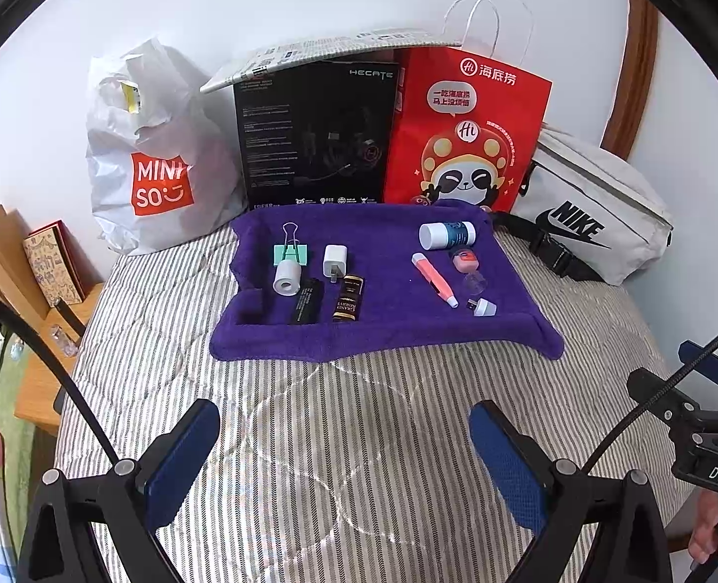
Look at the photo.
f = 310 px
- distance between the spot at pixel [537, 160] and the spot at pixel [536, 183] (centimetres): 4
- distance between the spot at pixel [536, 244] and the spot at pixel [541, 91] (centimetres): 25
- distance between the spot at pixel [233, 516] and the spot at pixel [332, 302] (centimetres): 24
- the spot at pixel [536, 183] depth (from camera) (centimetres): 43
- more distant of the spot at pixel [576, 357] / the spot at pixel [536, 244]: spot at pixel [536, 244]
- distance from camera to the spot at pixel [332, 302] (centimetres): 34
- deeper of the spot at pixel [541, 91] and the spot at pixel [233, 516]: spot at pixel [541, 91]
